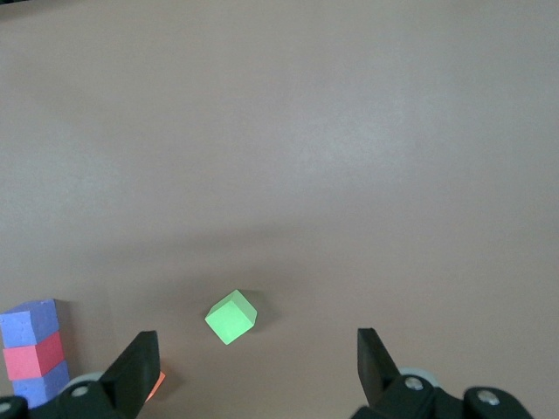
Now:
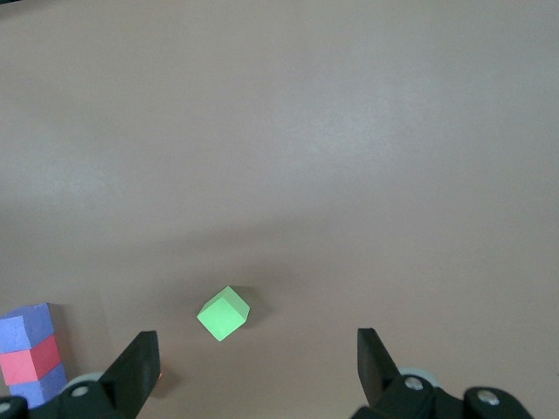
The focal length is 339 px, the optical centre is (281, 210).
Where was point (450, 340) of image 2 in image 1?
[456, 352]
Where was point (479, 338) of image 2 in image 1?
[485, 351]
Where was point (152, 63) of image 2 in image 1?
[171, 64]
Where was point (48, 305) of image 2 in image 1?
[54, 301]
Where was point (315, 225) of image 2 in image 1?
[326, 232]
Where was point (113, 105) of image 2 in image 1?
[131, 104]
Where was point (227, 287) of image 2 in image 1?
[235, 291]
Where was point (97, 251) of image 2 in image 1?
[106, 249]
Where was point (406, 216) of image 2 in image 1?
[417, 226]
